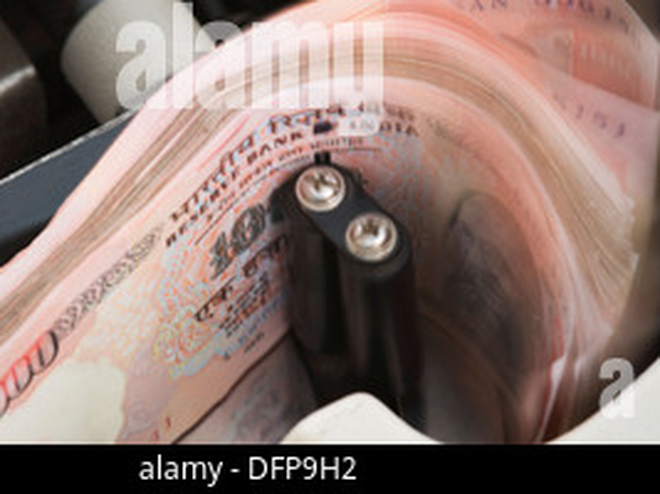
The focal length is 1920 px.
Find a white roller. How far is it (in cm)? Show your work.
Location: (129, 48)
Edges: (77, 90), (186, 3)
Size in pixels = sqrt((186 - 77)**2 + (90 - 3)**2) = 139 px
True size ~ 2.1 cm
Depth = focal length * true size / size in pixels = 1920 * 2.1 / 139 = 29.0 cm
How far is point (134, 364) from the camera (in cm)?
26.5
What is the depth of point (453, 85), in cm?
26.5
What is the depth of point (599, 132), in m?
0.270
